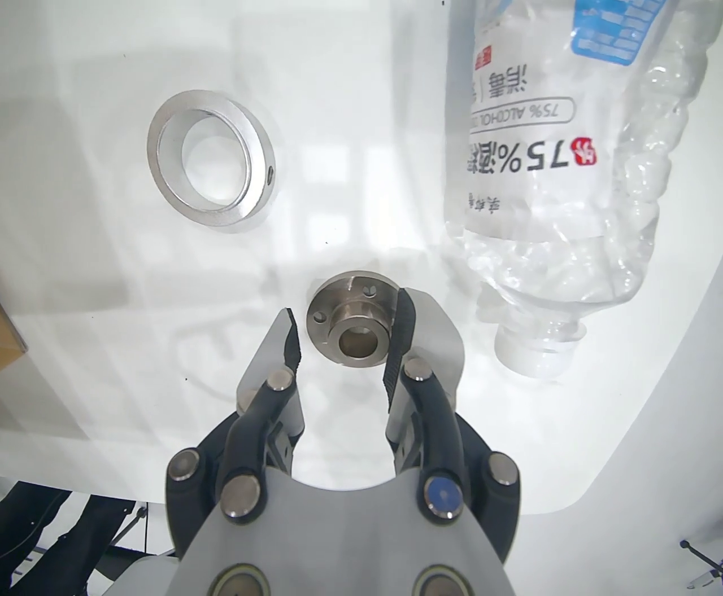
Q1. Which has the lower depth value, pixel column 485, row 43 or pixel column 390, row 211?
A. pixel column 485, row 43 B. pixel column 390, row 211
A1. A.

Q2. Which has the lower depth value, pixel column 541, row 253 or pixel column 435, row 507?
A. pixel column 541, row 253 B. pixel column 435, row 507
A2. B.

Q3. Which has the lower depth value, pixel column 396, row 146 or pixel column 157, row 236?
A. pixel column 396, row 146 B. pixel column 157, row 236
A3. A.

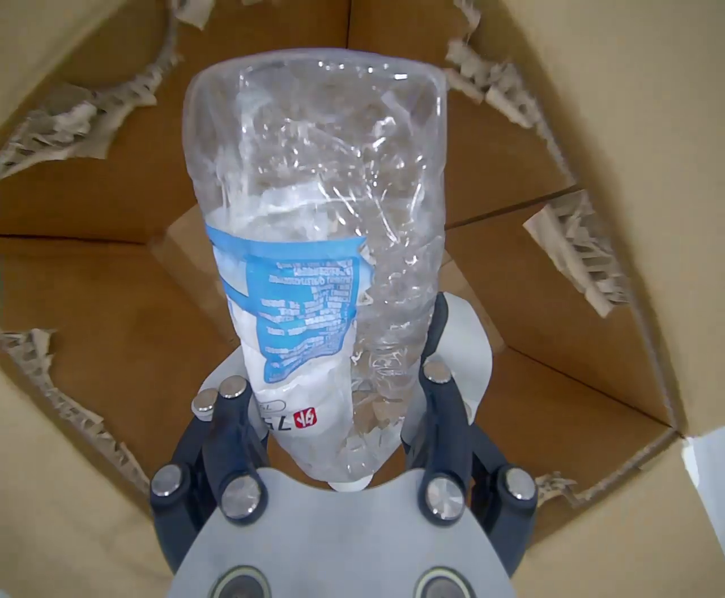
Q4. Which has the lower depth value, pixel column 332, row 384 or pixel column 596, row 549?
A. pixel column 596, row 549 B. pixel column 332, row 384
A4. B.

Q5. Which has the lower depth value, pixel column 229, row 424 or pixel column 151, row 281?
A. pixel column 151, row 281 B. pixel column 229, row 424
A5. B.

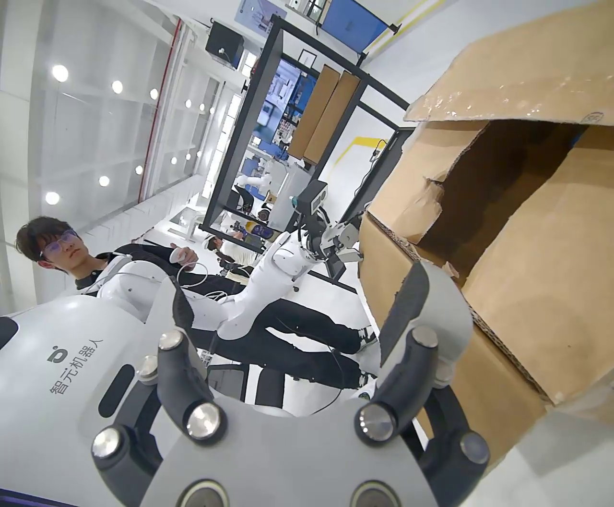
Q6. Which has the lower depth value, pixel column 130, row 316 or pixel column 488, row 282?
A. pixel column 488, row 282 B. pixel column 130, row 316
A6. A.

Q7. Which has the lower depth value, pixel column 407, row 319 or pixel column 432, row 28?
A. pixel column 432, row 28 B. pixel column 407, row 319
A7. B.

